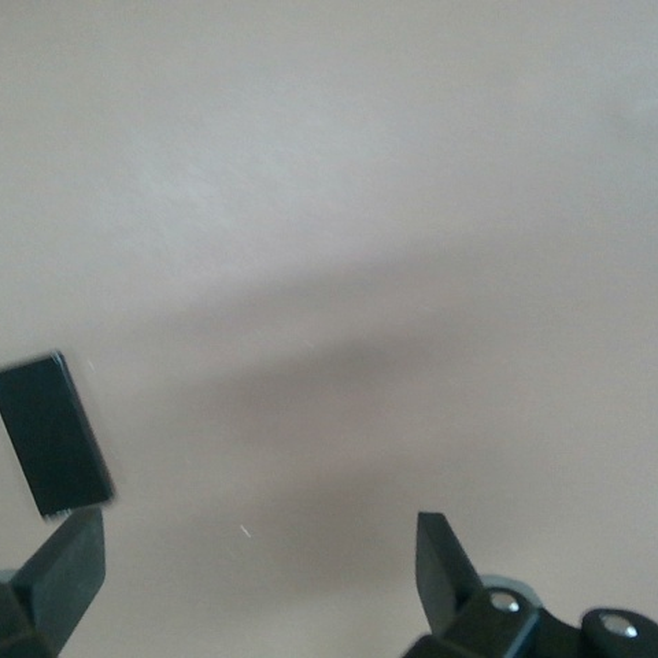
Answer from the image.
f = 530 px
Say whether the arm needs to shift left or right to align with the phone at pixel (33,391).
Left
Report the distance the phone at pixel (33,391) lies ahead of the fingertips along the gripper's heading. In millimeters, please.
337 mm
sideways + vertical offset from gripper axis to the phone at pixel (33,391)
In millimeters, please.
Left: 240 mm; down: 36 mm
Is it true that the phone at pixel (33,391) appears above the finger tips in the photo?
Yes
